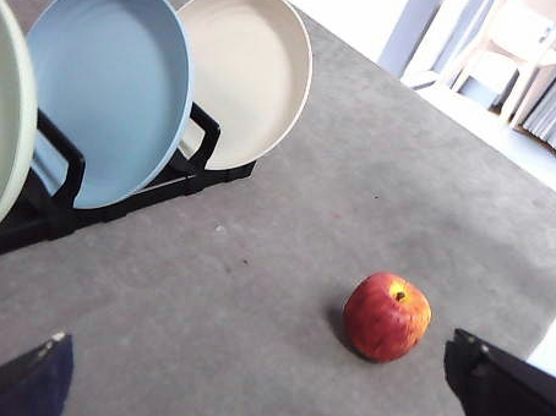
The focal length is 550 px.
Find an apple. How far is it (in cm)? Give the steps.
Pixel: (385, 311)
Edge pixels: (354, 347), (415, 286)
Span in pixels = √((415 − 354)² + (347 − 286)²) = 86 px
Actual span ≈ 7.6 cm
Depth = focal length × actual span / span in pixels = 550 × 7.6 / 86 = 48.6 cm
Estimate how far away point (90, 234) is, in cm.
50.0
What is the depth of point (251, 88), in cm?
60.3
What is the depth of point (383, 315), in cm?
46.6
